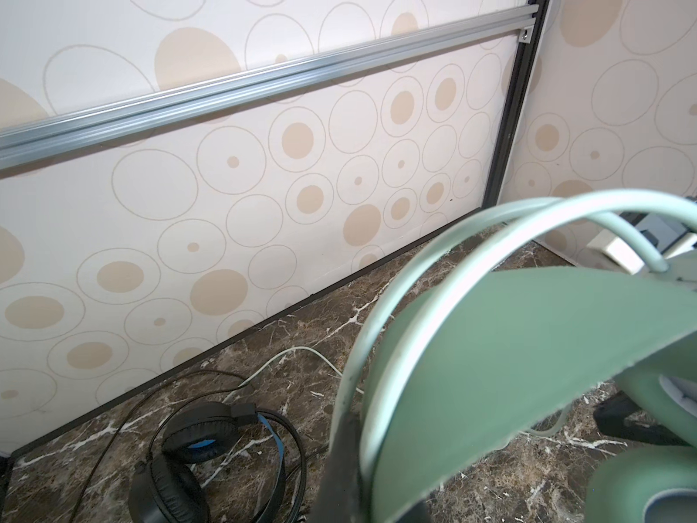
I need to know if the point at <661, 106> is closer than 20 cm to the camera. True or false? false
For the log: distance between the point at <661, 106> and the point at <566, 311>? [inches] 27.2 in
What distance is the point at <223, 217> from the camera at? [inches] 20.5 in
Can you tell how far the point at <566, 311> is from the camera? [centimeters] 6.8 cm
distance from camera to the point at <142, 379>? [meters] 0.611 m
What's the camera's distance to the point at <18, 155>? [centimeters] 33.9 cm
